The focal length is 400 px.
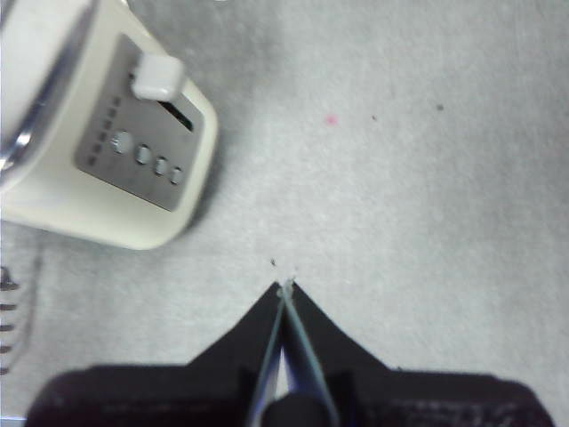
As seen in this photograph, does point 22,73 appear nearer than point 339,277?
Yes

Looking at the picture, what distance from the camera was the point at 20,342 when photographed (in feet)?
1.213

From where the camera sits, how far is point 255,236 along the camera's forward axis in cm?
33.9

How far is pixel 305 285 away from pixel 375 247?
0.206ft

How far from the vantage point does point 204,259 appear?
346mm

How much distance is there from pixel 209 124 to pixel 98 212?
122 millimetres

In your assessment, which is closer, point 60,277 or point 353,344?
point 353,344

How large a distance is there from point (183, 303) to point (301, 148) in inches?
6.59

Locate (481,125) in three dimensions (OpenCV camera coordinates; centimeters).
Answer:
(14.8, -6.8, 31.5)

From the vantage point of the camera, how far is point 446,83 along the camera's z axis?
0.330 m

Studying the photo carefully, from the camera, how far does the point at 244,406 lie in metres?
0.064

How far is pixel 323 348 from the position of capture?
88 millimetres

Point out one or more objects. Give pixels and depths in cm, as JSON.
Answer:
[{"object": "button", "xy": [158, 77], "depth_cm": 22.7}]

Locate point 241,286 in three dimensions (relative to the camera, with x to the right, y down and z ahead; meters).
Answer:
(-0.042, 0.061, 0.332)

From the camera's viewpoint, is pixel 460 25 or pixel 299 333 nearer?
pixel 299 333

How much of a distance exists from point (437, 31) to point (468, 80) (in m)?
0.054

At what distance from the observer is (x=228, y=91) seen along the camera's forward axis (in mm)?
382

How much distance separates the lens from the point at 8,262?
0.394 meters
